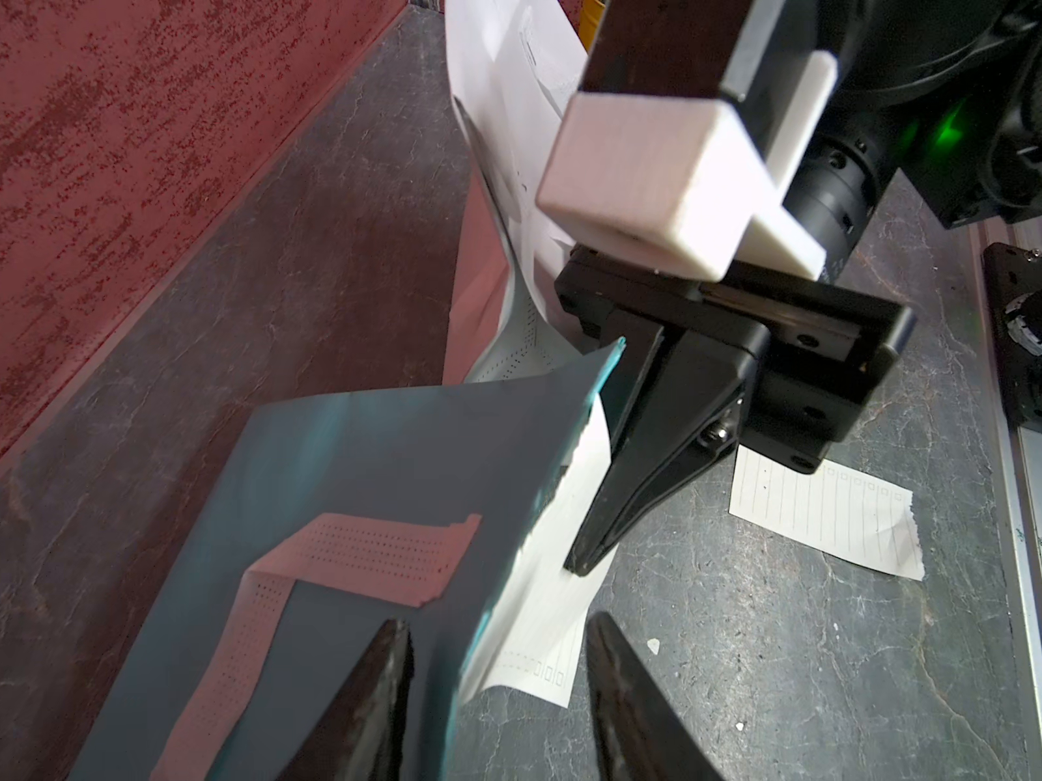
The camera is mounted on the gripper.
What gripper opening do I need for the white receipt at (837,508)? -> 3 inches
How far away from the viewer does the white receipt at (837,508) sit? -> 13 inches
